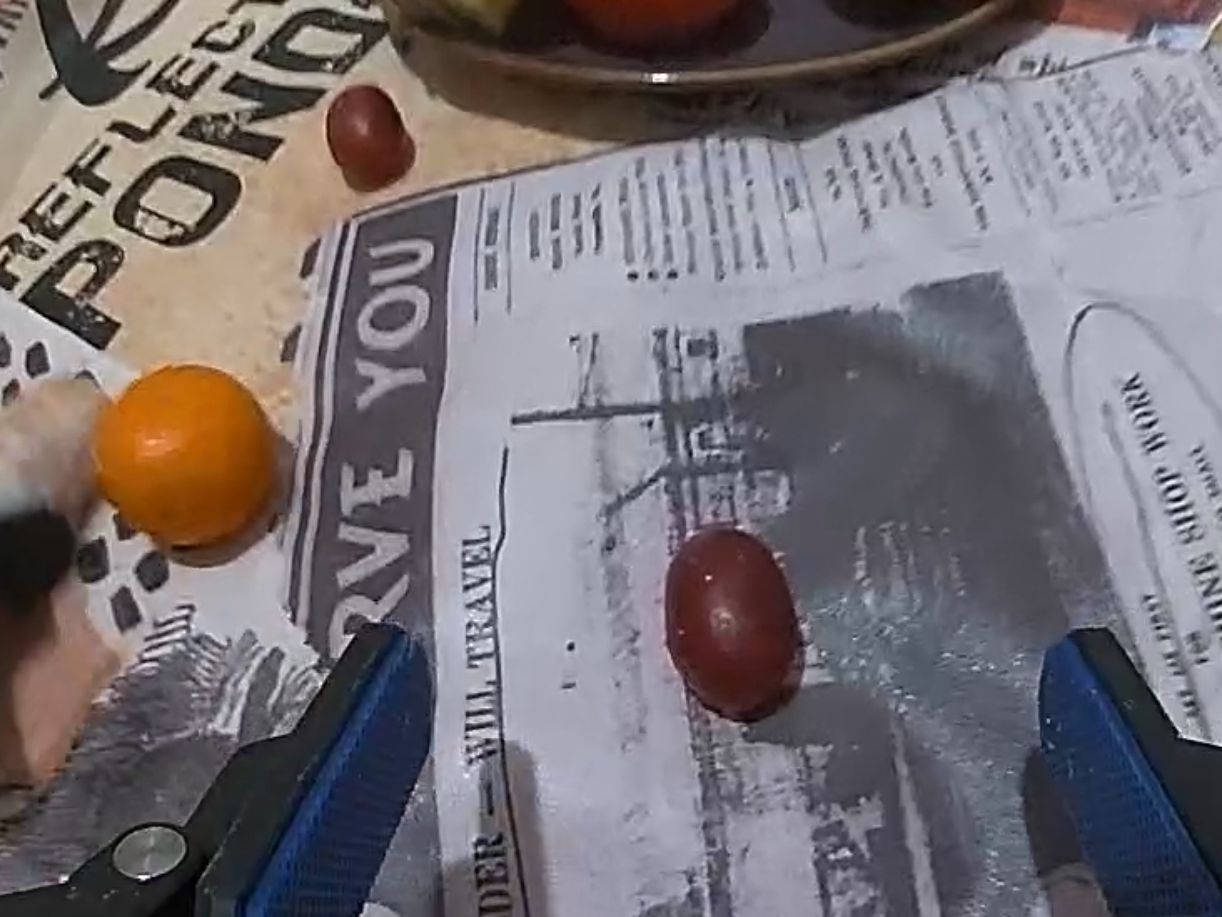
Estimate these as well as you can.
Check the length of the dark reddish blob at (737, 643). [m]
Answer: Approx. 0.030 meters
